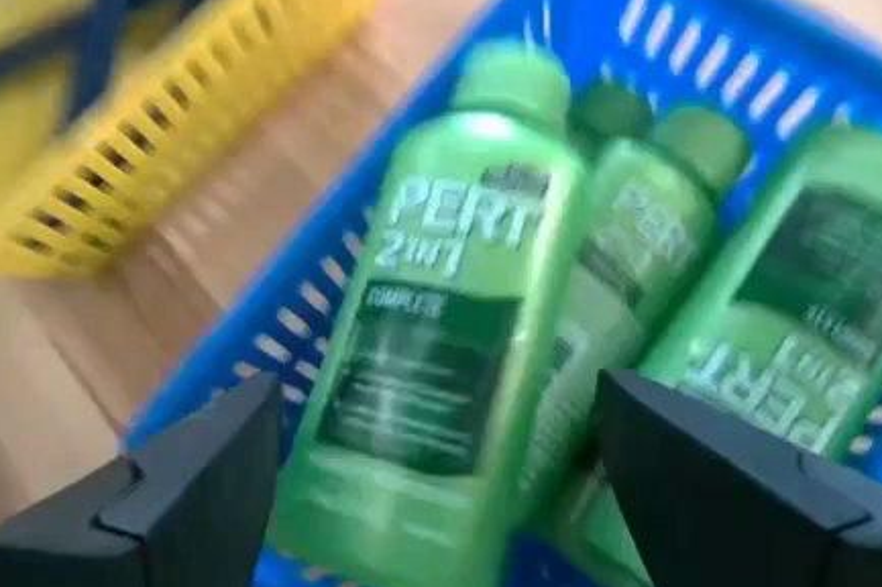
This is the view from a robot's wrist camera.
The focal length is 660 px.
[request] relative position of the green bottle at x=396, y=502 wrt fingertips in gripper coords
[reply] Left: 0.9 cm; down: 1.5 cm; back: 0.8 cm.
